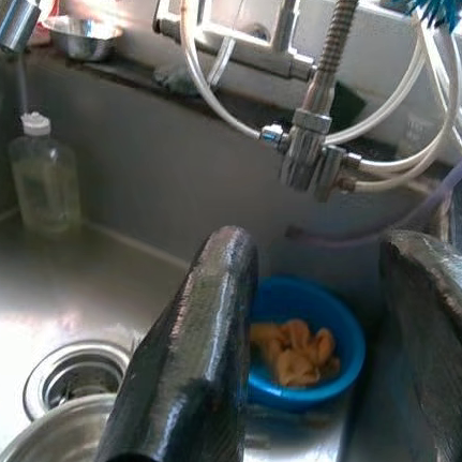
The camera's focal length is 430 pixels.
<question>Does the small steel bowl located at column 86, row 40 lie within pixel columns 0 to width / 2?</question>
<answer>yes</answer>
<question>Trimming one side off the image so that the small steel bowl located at column 86, row 40 stays in, which side goes, the right or left?</question>
<answer>right</answer>
